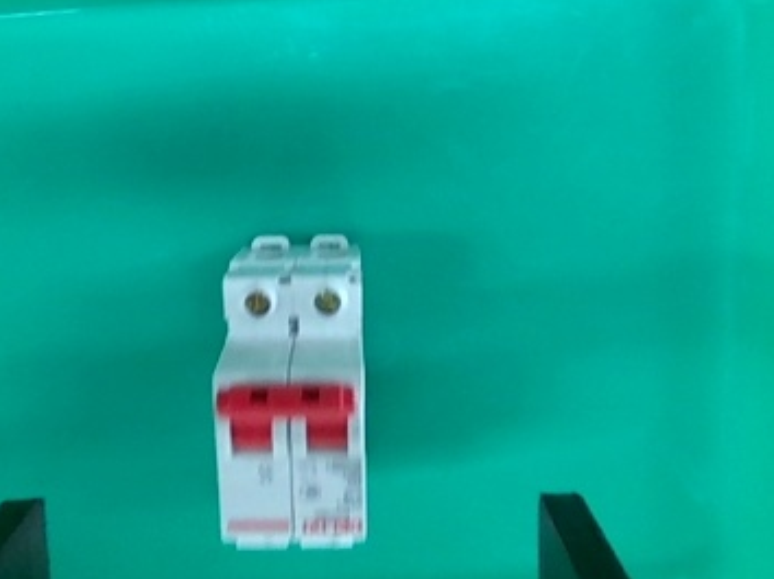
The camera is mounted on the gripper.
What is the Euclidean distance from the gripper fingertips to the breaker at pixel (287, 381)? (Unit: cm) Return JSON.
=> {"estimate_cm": 4.2}
